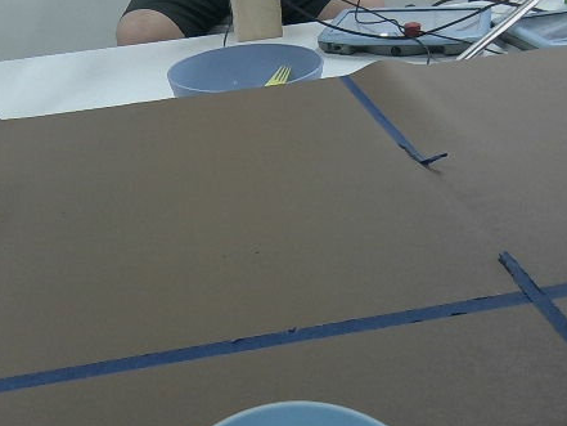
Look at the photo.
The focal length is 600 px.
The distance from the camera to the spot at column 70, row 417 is 0.28 metres.
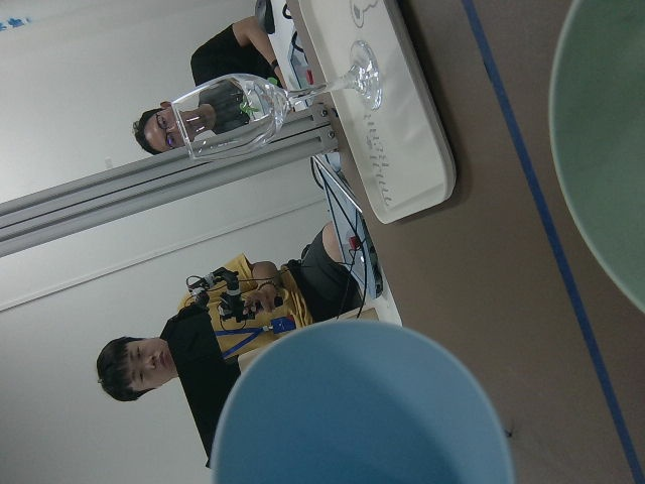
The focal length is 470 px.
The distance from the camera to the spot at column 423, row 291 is 0.55 metres.
